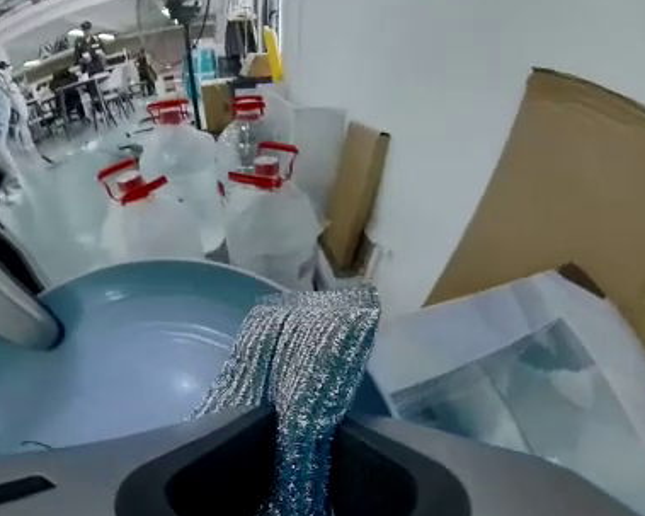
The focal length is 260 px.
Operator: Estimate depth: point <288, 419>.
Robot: about 8.2 cm
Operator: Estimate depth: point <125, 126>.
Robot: about 245.3 cm
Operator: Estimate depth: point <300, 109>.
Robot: about 73.7 cm
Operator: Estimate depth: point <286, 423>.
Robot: about 8.2 cm
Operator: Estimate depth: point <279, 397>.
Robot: about 8.9 cm
